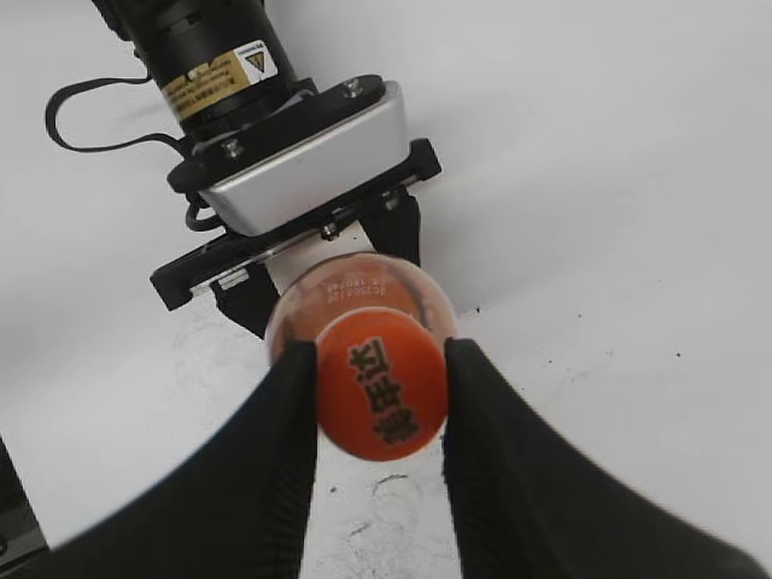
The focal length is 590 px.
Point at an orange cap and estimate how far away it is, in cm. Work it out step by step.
Pixel: (381, 397)
Edges: (382, 309), (382, 460)
Apparent span = 460 - 309 = 151 px
Physical span: about 3.1 cm
Distance = focal length * physical span / apparent span = 590 * 3.1 / 151 = 12.1 cm
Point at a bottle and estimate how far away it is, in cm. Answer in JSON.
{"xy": [379, 320], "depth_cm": 12.4}
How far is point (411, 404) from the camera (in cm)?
11.9
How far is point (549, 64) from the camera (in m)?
0.367
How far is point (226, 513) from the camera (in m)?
0.067
